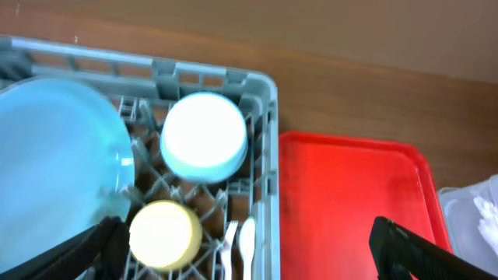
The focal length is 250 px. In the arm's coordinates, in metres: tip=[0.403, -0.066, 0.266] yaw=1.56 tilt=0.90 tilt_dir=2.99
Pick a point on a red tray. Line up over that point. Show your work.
Red tray: at (353, 180)
Where the gripper would land: (211, 248)
Gap right in the picture ≈ 0.225 m
Gap up in the picture ≈ 0.108 m
Picture right, in the arm's axes = (cos(yaw), sin(yaw)) = (cos(1.56), sin(1.56)) = (0.011, 1.000)
Picture up, in the arm's axes = (-sin(yaw), cos(yaw)) = (-1.000, 0.011)
Move = gap right × picture right + gap up × picture up = 0.225 × (0.011, 1.000) + 0.108 × (-1.000, 0.011) = (-0.106, 0.226) m
New position = tip + move = (0.403, -0.066) + (-0.106, 0.226) = (0.297, 0.160) m
Distance to move = √((-0.106)² + 0.226²) = 0.250 m
Lined up before the move (within 0.02 m)? 0.250 ≥ 0.02, so no
